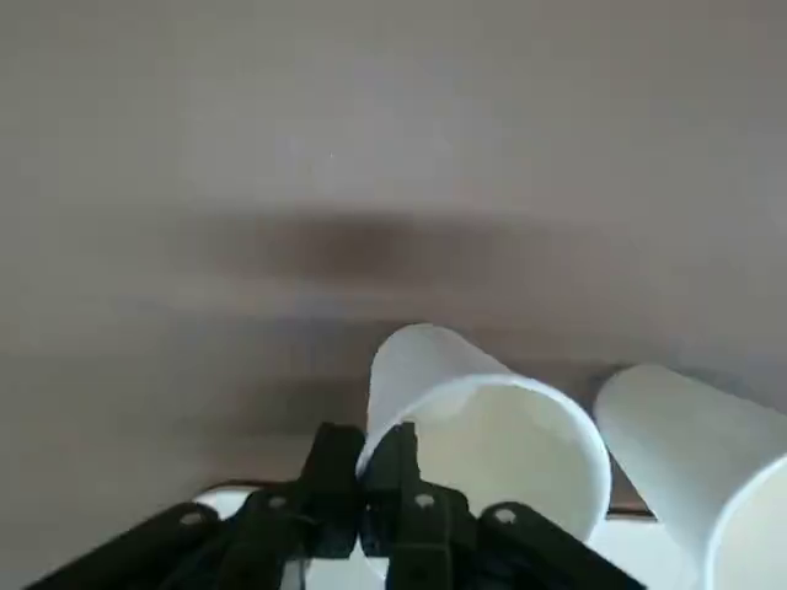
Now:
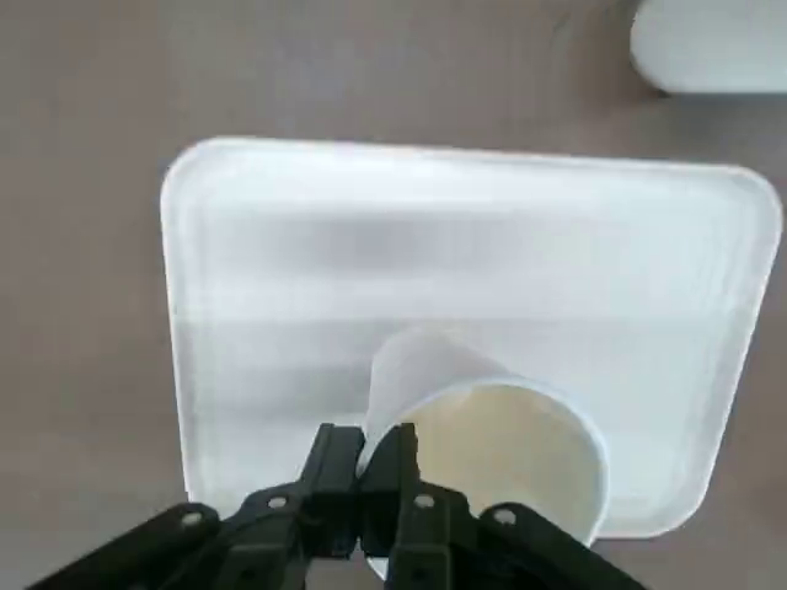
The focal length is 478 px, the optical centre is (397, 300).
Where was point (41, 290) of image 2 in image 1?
out of view
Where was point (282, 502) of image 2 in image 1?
on the gripper
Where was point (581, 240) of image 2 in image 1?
hidden
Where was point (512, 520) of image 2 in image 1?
on the gripper
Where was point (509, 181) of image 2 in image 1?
hidden
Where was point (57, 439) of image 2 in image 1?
out of view
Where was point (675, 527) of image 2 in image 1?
out of view
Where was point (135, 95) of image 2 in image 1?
[152, 445]
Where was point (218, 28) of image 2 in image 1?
[232, 397]
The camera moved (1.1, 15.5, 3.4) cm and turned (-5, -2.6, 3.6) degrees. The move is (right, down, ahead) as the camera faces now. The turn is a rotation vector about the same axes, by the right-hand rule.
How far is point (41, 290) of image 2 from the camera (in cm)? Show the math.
Match in image 1: out of view, so can't triangulate
Depth by eye ≈ 24.1 cm
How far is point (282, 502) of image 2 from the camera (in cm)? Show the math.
Match in image 1: it moves with the camera, so can't triangulate
Depth by eye ≈ 10.2 cm
